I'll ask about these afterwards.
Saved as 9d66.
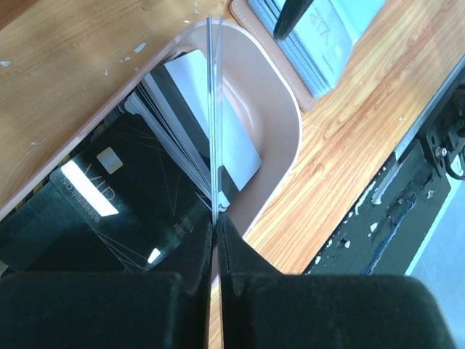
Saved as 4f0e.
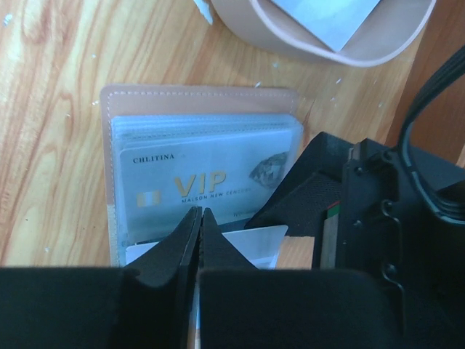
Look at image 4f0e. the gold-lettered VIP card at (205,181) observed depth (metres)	0.145
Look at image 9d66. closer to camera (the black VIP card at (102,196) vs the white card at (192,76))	black VIP card
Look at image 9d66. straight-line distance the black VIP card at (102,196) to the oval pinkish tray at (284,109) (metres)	0.123
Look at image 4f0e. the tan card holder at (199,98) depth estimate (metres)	0.158
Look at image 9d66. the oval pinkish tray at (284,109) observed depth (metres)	0.204
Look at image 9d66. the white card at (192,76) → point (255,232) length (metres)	0.121
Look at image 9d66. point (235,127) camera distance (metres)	0.205
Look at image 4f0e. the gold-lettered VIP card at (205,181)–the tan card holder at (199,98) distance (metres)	0.044
